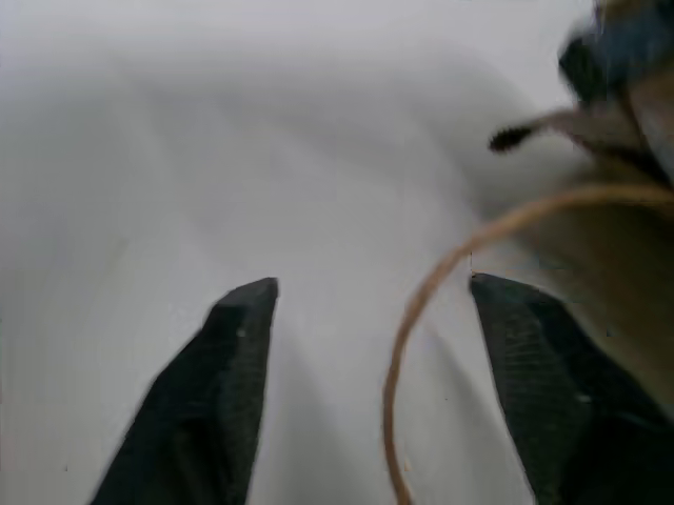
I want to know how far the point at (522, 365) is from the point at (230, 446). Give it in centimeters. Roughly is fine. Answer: About 5 centimeters.
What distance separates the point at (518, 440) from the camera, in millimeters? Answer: I'd estimate 77 millimeters.
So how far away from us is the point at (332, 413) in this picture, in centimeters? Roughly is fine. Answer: Estimated at 11 centimeters.
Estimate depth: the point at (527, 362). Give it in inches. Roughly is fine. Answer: I'd estimate 3 inches.
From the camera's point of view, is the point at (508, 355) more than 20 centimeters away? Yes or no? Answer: no
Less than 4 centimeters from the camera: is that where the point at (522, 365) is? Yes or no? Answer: no
